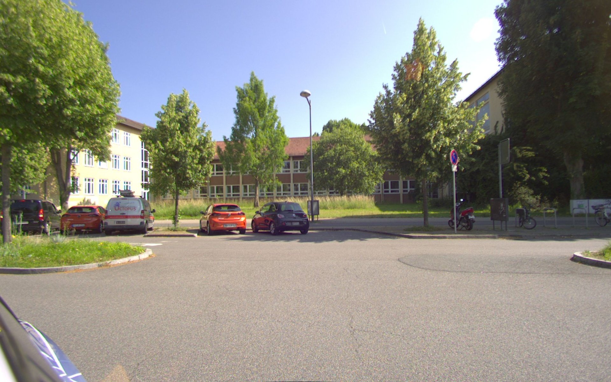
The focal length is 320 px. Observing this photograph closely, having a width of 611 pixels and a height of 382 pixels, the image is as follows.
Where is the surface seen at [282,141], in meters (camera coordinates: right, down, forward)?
(-1.89, -4.92, 33.25)

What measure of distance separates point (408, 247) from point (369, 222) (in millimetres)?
9841

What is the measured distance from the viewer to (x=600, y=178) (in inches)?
857

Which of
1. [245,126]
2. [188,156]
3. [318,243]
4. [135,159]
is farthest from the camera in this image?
[135,159]

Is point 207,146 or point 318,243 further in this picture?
point 207,146

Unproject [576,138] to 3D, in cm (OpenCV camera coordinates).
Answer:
(1688, -305, 1945)

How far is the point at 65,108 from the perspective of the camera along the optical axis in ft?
26.6

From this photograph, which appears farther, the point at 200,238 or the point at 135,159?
the point at 135,159

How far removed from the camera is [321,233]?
15316 mm

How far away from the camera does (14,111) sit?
24.1ft

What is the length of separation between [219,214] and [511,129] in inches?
1013

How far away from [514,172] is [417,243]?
67.0 ft

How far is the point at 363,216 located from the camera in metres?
22.6

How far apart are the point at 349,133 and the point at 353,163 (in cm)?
463

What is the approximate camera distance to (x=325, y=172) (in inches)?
1535

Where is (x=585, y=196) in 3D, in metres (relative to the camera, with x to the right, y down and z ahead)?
(18.71, 0.41, 20.85)

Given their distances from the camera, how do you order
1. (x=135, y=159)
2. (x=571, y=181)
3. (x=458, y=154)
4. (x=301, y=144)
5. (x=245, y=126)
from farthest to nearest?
1. (x=301, y=144)
2. (x=135, y=159)
3. (x=245, y=126)
4. (x=571, y=181)
5. (x=458, y=154)

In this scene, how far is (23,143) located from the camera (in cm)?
919

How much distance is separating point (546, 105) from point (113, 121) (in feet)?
80.1

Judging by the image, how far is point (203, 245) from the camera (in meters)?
10.6

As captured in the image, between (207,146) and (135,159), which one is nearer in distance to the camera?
(207,146)

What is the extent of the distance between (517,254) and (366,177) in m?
29.8

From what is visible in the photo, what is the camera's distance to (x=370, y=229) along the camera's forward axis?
50.5 feet
